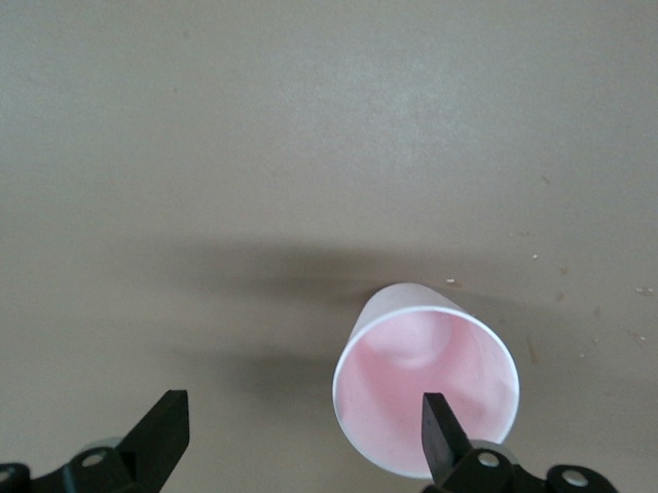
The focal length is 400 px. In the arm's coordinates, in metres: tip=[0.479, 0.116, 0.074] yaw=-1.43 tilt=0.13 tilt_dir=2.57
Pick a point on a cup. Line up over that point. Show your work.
Cup: pixel (425, 378)
Where the gripper would land: (327, 326)
Offset right in the picture ≈ 0.058 m
Offset up in the picture ≈ -0.026 m
Picture right, in the arm's axes = (cos(yaw), sin(yaw)) = (cos(-1.43), sin(-1.43)) = (0.140, -0.990)
Picture up, in the arm's axes = (-sin(yaw), cos(yaw)) = (0.990, 0.140)
Move = offset right × picture right + offset up × picture up = 0.058 × (0.140, -0.990) + (-0.026) × (0.990, 0.140) = (-0.018, -0.061) m
Target = tip + move = (0.479, 0.116) + (-0.018, -0.061) = (0.461, 0.055) m
Length of the move = √((-0.018)² + (-0.061)²) = 0.064 m
Lined up before the move (within 0.02 m)? 0.064 ≥ 0.02, so no
